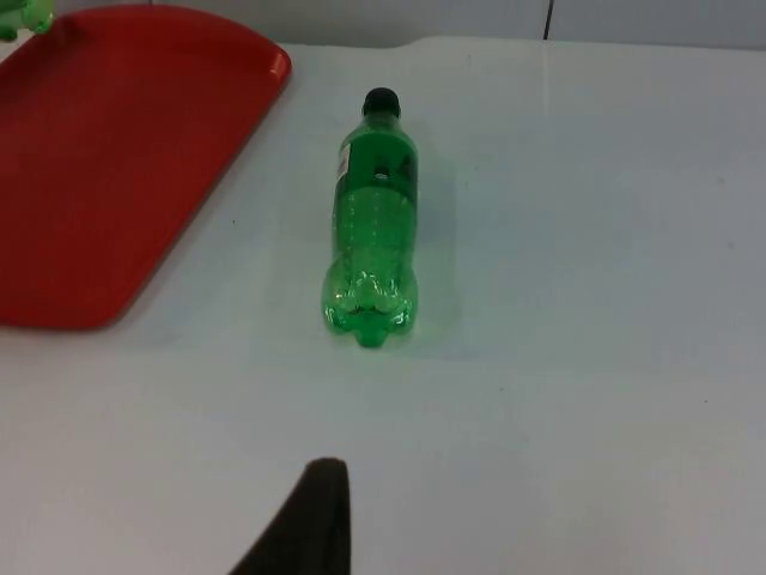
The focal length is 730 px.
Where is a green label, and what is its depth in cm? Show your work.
Location: (381, 161)
Endpoints: (340, 161), (416, 170)
Size in the image = √((416 − 340)² + (170 − 161)²) = 77 px
Actual size ≈ 5.5 cm
Depth = focal length × actual size ÷ size in the image = 730 × 5.5 ÷ 77 = 52.1 cm
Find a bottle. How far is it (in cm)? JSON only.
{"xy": [371, 286], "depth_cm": 45.0}
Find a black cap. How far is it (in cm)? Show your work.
Location: (381, 98)
Endpoints: (365, 101), (399, 102)
Size in the image = √((399 − 365)² + (102 − 101)²) = 34 px
Actual size ≈ 2.7 cm
Depth = focal length × actual size ÷ size in the image = 730 × 2.7 ÷ 34 = 58.0 cm
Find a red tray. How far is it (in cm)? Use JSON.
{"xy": [132, 104], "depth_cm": 65.5}
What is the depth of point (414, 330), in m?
0.49
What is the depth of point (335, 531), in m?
0.09
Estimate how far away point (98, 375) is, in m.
0.47
